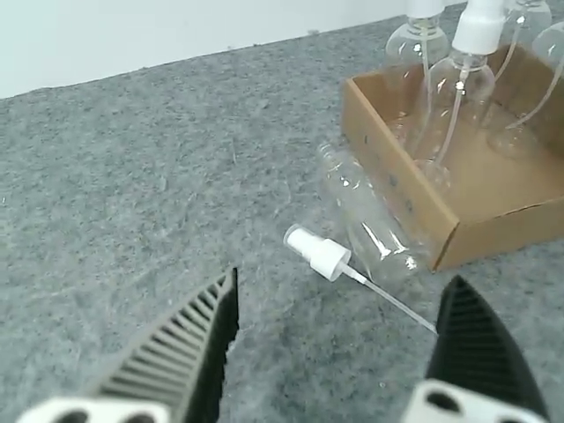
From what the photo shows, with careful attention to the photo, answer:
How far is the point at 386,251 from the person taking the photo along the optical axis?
0.237 meters

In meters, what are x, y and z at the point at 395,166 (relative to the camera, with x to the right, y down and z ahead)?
(0.069, -0.029, 0.242)

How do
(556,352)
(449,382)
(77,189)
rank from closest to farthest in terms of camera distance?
(449,382)
(556,352)
(77,189)

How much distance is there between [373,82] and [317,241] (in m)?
0.134

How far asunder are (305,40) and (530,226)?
0.259 metres

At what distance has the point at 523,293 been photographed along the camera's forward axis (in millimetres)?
219

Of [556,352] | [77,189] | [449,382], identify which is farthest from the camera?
[77,189]

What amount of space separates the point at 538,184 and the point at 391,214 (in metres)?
0.104

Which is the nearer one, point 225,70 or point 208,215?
point 208,215

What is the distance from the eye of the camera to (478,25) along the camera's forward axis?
21.4 cm

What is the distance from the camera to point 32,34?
0.353m

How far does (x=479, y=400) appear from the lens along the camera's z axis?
73 mm

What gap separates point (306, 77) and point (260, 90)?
4.1cm

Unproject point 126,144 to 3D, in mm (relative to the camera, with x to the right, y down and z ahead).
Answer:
(-117, -53, 302)

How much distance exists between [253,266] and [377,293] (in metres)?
0.073

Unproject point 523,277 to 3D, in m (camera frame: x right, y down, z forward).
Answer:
(0.136, 0.035, 0.224)

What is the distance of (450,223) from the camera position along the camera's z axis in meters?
0.200

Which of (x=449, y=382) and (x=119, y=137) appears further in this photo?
(x=119, y=137)

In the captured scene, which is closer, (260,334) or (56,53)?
(260,334)

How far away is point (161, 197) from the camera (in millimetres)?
268

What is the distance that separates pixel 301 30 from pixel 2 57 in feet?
0.923

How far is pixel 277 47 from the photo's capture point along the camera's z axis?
1.219ft

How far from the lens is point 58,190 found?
277 mm
